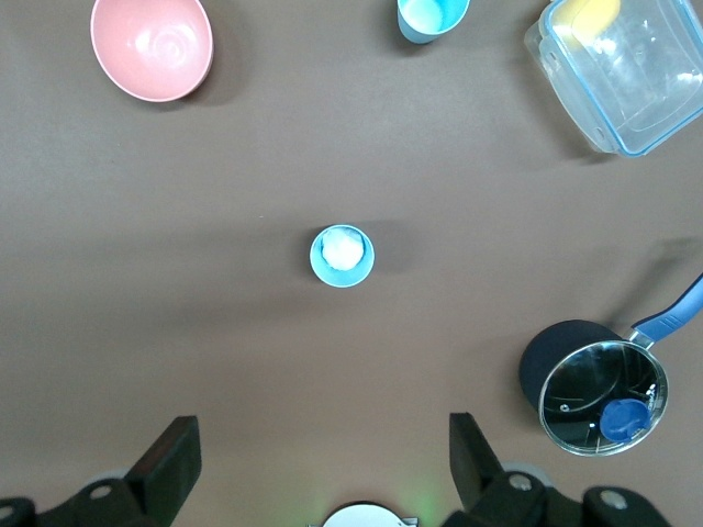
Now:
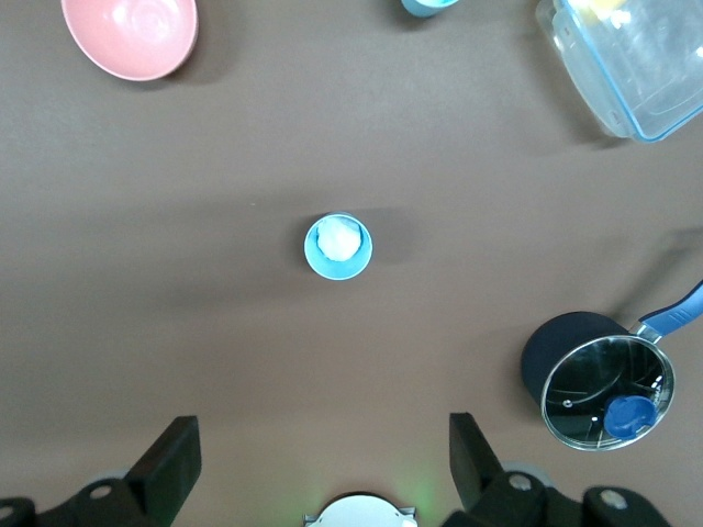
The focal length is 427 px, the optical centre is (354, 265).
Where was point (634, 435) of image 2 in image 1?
[630, 439]
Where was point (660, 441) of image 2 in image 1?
[659, 450]
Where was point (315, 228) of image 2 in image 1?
[320, 239]
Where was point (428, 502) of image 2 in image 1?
[431, 512]
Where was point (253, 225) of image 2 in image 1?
[261, 237]
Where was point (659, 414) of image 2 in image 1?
[655, 419]
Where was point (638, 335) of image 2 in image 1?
[631, 341]
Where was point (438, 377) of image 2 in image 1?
[439, 384]
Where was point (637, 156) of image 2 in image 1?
[624, 170]
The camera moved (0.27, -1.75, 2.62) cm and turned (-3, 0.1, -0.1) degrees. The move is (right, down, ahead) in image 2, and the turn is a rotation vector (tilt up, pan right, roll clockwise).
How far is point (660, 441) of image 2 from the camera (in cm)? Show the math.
In image 1: (659, 450)
Lens distortion: small
Without the rotation = (659, 450) rotated by (3, -0.1, 0.1) degrees = (651, 424)
Parallax in y = 424 − 441 = -17 px
Pixels from centre = 424 − 265 = 159 px
Depth = (focal length × move down − pixels from centre × move ahead) ÷ parallax = (427 × (-1.75) − 159 × 2.62) ÷ (-17) = (-747.25 − 416.58) ÷ (-17) = -1163.83 ÷ (-17) = 68.5 cm
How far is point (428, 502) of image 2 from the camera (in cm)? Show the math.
In image 1: (431, 512)
Lens distortion: small
Without the rotation = (431, 512) rotated by (3, -0.1, 0.1) degrees = (428, 483)
Parallax in y = 483 − 502 = -19 px
Pixels from centre = 483 − 265 = 218 px
Depth = (focal length × move down − pixels from centre × move ahead) ÷ parallax = (427 × (-1.75) − 218 × 2.62) ÷ (-19) = (-747.25 − 571.16) ÷ (-19) = -1318.41 ÷ (-19) = 69.4 cm
